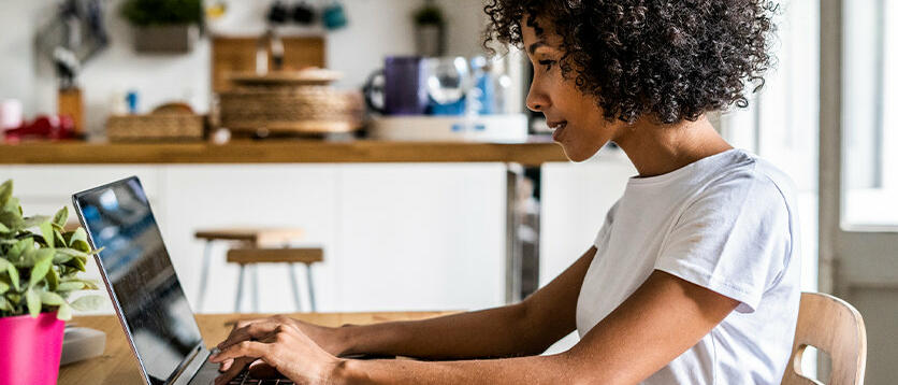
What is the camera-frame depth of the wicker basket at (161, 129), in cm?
270.9
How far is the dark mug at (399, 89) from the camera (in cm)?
282.0
